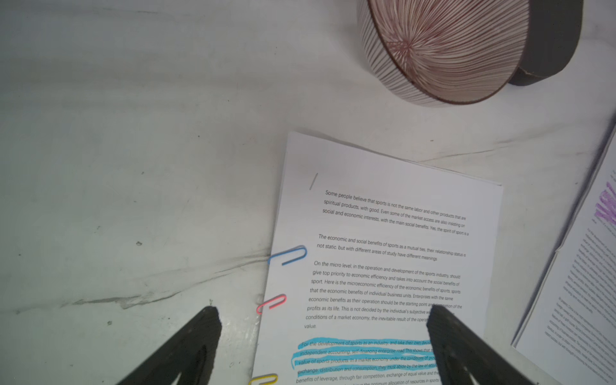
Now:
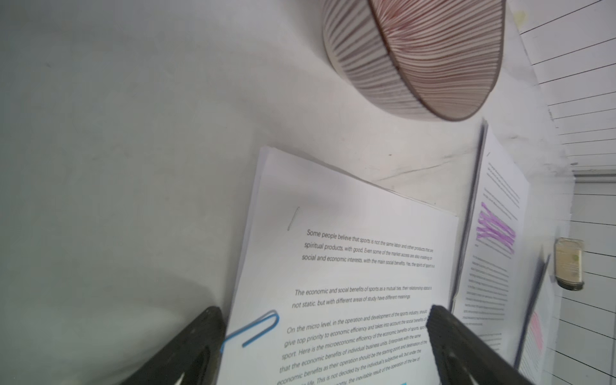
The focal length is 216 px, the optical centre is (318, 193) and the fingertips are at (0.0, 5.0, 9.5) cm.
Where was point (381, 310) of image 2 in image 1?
[402, 265]
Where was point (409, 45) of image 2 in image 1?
[444, 48]
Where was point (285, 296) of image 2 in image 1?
[310, 237]
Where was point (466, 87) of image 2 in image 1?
[491, 75]
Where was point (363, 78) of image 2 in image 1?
[389, 83]
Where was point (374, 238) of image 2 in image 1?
[391, 201]
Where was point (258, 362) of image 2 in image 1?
[294, 279]
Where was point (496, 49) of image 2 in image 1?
[524, 38]
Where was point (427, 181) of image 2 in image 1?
[475, 163]
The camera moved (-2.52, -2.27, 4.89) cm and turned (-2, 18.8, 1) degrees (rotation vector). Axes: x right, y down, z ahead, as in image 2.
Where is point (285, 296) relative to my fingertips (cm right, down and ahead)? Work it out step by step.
Same point in image 1: (310, 237)
Lens distortion: small
Without the rotation = (310, 237) rotated by (2, -18.8, -1) degrees = (237, 233)
Shift in y = 233 - 296 = -63 px
Pixels from centre = 233 - 193 = 40 px
Depth = (focal length * move down - pixels from centre * move ahead) / shift = (216 * (-2.27) - 40 * 4.89) / (-63) = (-490.32 - 195.6) / (-63) = -685.92 / (-63) = 10.9 cm
Right of the camera: about -1.7 cm
Down from the camera: about 4.9 cm
From the fingertips = (right, down, depth) - fingertips = (-1.7, 4.9, 10.9) - (0.0, 5.0, 9.5) = (-1.7, -0.1, 1.4) cm
Between the fingers? maybe
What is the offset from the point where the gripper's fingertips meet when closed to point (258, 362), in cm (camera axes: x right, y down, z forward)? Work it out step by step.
Same point in image 1: (294, 279)
Lens distortion: small
Without the rotation = (294, 279) rotated by (2, -18.8, -1) degrees = (219, 279)
Shift in y = 279 - 362 = -83 px
Pixels from centre = 279 - 193 = 86 px
Depth = (focal length * move down - pixels from centre * move ahead) / shift = (216 * (-2.27) - 86 * 4.89) / (-83) = (-490.32 - 420.54) / (-83) = -910.86 / (-83) = 11.0 cm
Right of the camera: about -3.1 cm
Down from the camera: about 8.1 cm
From the fingertips = (right, down, depth) - fingertips = (-3.1, 8.1, 11.0) - (0.0, 5.0, 9.5) = (-3.1, 3.1, 1.5) cm
Between the fingers? no
